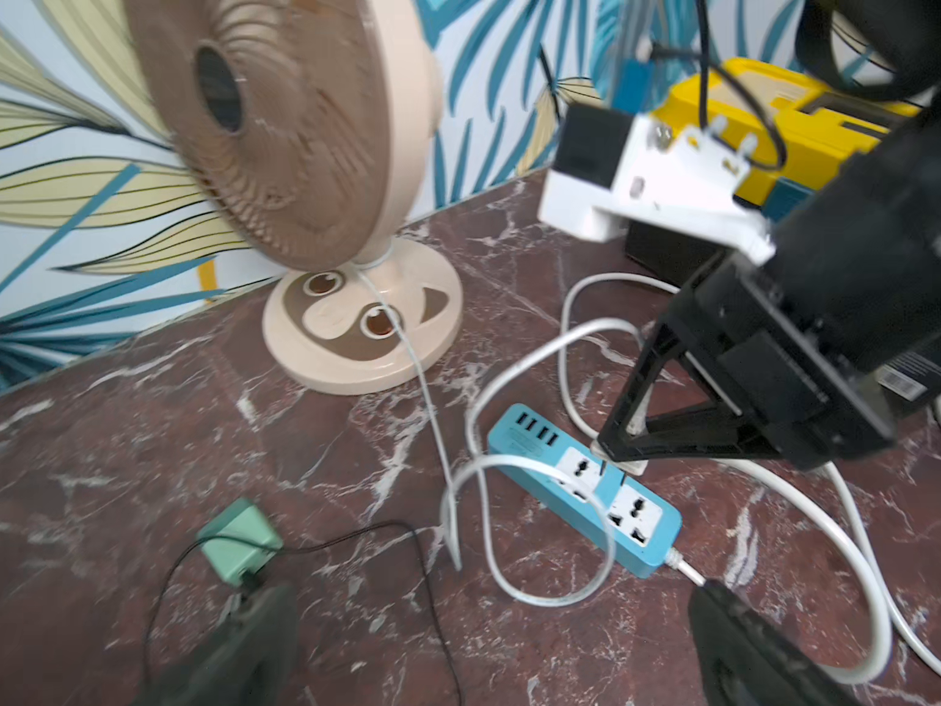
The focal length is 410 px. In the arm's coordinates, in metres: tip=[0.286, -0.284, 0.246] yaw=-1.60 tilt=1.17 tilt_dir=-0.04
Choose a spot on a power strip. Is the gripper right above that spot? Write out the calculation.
Power strip: at (648, 523)
Spot straight below the gripper: (481, 686)
Offset right in the image ≈ 0.123 m
Offset up in the image ≈ 0.091 m
Image right, in the arm's axes = (cos(yaw), sin(yaw)) = (cos(-1.60), sin(-1.60)) = (-0.029, -1.000)
Image up, in the arm's axes = (-sin(yaw), cos(yaw)) = (1.000, -0.029)
Move = offset right × image right + offset up × image up = 0.123 × (-0.029, -1.000) + 0.091 × (1.000, -0.029) = (0.087, -0.126) m
New position = tip + move = (0.286, -0.284) + (0.087, -0.126) = (0.373, -0.410) m
Length of the move = √(0.087² + (-0.126)²) = 0.153 m
Lined up (within 0.02 m)? 0.153 ≥ 0.02, so no
